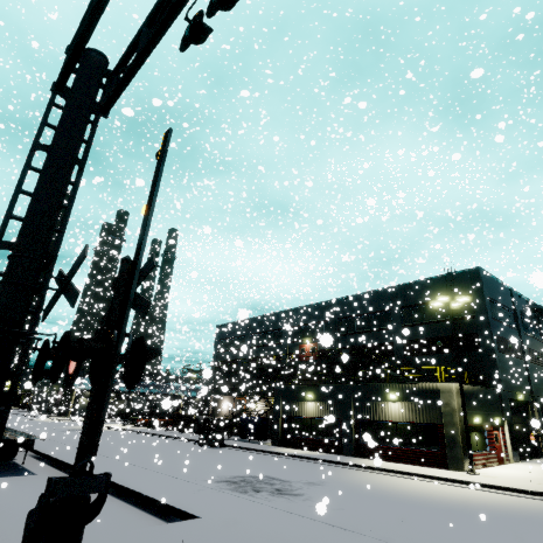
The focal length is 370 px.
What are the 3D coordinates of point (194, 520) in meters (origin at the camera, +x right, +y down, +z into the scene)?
(-2.10, 6.91, 11.05)

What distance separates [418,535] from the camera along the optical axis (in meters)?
11.1

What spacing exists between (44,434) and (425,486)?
17068mm

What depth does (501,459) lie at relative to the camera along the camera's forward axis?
85.7 ft

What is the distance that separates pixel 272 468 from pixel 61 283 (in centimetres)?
2027

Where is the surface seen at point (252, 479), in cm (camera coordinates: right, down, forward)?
(-83, 1017, 1916)

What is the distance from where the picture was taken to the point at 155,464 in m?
23.2

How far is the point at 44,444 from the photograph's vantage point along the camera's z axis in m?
29.3

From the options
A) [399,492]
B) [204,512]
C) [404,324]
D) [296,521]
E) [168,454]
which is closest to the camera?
[296,521]

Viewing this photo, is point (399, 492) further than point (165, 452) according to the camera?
No

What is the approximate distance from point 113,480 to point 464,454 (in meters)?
18.9

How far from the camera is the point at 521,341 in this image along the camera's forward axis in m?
34.6

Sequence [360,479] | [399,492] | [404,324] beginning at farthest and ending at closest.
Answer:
[404,324] > [360,479] > [399,492]

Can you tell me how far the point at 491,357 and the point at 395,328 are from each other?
29.5ft

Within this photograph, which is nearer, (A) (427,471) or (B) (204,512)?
(B) (204,512)

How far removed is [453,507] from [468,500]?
186cm

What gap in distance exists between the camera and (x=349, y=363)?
129 feet

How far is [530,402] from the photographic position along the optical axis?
107 feet

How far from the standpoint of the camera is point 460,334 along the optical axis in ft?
97.8

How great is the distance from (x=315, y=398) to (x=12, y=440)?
2072 centimetres

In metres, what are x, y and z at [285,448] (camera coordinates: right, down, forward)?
(1.28, 14.39, 31.44)

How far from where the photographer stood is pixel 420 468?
73.6 ft

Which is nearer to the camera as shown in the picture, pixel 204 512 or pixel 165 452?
pixel 204 512
